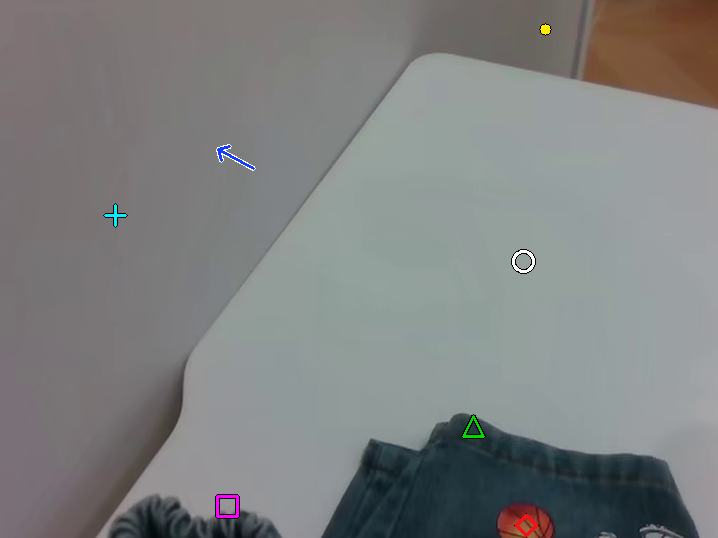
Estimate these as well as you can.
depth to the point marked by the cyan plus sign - 42.1 cm
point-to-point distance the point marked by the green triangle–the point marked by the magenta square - 14.6 cm
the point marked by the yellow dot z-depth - 118.9 cm
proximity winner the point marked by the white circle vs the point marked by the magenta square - The point marked by the magenta square
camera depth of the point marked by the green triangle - 47.5 cm
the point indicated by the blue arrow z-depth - 49.1 cm
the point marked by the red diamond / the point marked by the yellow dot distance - 91.3 cm
